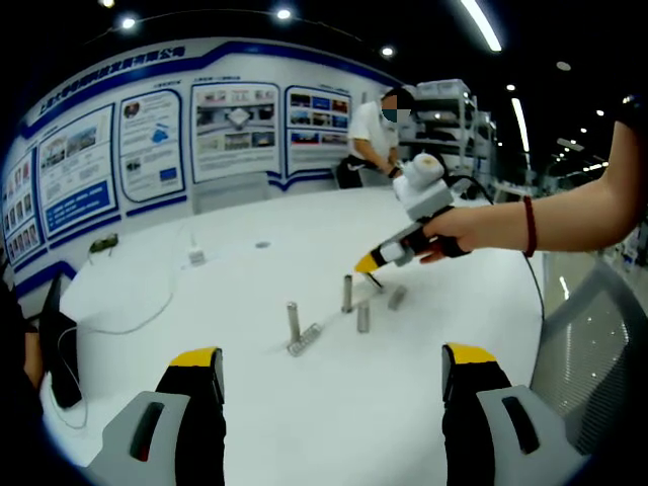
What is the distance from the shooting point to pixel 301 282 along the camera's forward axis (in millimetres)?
375

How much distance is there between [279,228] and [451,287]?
507mm

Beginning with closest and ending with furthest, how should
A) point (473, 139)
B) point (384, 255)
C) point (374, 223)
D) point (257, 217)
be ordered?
1. point (384, 255)
2. point (374, 223)
3. point (257, 217)
4. point (473, 139)

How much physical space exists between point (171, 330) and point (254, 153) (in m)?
2.154

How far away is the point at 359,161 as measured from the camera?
1568mm

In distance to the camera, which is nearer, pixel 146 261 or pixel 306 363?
pixel 306 363

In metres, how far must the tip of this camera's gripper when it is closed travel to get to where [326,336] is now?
0.153

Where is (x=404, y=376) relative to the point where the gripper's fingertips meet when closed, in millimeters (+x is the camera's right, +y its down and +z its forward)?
(79, 81, 79)

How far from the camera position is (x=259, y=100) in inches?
70.12

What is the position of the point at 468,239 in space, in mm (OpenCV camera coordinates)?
(170, -11, 222)

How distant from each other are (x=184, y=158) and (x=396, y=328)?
7.169ft

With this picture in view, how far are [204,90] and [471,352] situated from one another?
2419mm

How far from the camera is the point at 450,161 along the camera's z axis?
8.984ft

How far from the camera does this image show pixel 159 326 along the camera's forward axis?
0.799 feet

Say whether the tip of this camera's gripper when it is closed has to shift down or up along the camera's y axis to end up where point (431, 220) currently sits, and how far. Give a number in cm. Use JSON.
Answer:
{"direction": "up", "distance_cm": 9.3}

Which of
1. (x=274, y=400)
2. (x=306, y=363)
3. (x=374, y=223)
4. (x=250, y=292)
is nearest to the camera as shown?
(x=274, y=400)

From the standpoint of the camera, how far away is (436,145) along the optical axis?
210.8cm

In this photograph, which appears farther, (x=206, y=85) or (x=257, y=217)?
(x=206, y=85)

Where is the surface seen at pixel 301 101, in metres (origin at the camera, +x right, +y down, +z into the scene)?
(-0.317, -1.692, 2.047)

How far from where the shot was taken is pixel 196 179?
1.734 m

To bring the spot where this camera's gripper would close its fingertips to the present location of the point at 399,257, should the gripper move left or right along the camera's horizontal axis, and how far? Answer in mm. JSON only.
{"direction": "right", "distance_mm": 89}

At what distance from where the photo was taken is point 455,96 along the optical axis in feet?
5.138

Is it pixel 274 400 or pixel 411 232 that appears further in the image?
pixel 411 232

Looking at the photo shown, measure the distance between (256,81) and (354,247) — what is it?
7.383ft

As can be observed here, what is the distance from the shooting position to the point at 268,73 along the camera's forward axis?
1.685 m

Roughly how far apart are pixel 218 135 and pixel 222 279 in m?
1.964

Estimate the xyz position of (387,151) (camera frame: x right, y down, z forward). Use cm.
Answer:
(45.7, -75.7, 151.2)
